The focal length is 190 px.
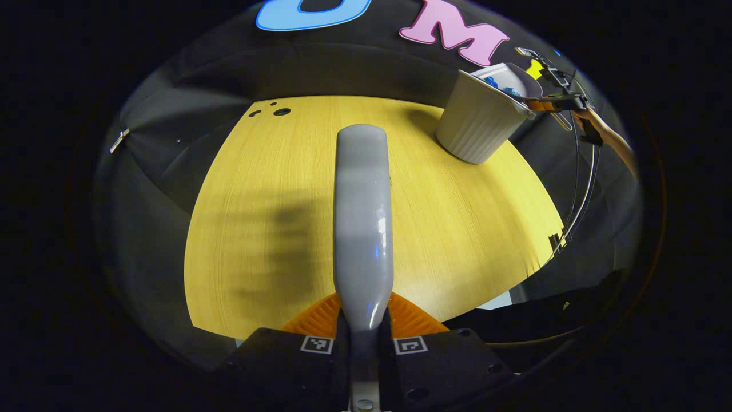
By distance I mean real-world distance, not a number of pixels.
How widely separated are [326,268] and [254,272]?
11.0 cm

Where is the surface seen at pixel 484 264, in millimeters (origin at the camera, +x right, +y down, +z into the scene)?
(228, 119, 283)

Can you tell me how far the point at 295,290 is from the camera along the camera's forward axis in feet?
0.712

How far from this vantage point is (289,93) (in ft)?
1.499

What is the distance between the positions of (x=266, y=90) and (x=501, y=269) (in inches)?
33.20

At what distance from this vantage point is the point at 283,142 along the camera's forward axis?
362 mm

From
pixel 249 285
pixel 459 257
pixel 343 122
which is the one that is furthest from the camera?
pixel 343 122

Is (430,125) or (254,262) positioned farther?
(430,125)

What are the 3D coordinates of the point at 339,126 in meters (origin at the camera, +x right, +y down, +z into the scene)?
(-0.065, -0.243, 0.423)

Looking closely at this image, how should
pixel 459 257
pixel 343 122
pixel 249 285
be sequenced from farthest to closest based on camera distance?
pixel 343 122 > pixel 459 257 > pixel 249 285

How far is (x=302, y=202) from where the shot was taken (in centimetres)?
29.4

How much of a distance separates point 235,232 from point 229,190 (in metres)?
0.104

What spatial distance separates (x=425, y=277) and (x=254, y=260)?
26.4 centimetres

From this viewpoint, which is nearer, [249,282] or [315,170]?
[249,282]

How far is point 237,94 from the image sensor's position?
1.226 ft

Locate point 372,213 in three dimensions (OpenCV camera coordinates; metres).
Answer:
(0.004, 0.002, 0.105)

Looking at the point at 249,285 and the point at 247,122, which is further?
the point at 247,122

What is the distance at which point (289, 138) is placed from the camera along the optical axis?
37.3 cm

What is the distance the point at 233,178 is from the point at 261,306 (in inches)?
10.73

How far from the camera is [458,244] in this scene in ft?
0.975

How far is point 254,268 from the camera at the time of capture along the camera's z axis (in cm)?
22.1

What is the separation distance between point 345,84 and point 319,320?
65.9 centimetres

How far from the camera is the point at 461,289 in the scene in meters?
0.252
